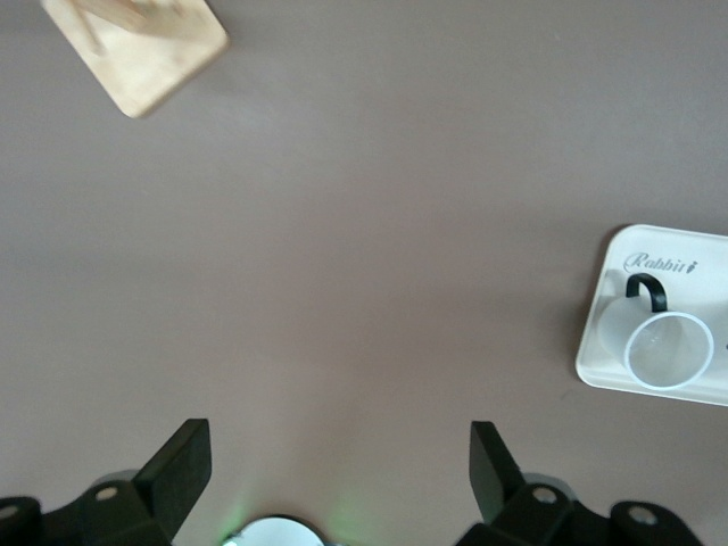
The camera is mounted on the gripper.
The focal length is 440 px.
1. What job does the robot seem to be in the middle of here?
Possibly moving a mug between a tray and a wooden stand
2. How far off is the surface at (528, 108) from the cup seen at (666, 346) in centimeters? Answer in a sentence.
The cup seen at (666, 346) and the surface at (528, 108) are 34.2 cm apart.
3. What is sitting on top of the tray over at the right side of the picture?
A white mug with a black handle
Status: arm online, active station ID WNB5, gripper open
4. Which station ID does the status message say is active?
WNB5
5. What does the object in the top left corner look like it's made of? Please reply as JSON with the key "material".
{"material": "wood"}
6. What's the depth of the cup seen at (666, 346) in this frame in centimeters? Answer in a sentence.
Looking through the camera, the cup seen at (666, 346) is about 54.9 cm away.
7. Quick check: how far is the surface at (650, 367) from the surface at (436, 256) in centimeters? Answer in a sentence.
The real-world distance between the surface at (650, 367) and the surface at (436, 256) is approximately 29.5 cm.
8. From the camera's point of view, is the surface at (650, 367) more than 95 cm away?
no
